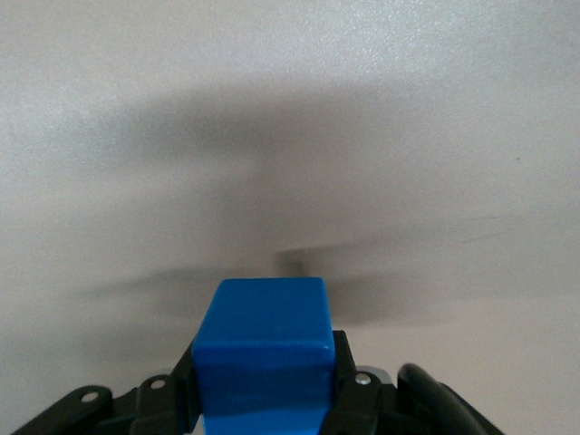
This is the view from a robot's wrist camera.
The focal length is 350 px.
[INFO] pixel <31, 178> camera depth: 0.181 metres
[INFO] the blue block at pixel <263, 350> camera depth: 0.116 metres
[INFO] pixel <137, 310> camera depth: 0.207 metres
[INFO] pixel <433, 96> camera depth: 0.150 metres
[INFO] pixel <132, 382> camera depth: 0.230 metres
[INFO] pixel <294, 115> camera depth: 0.158 metres
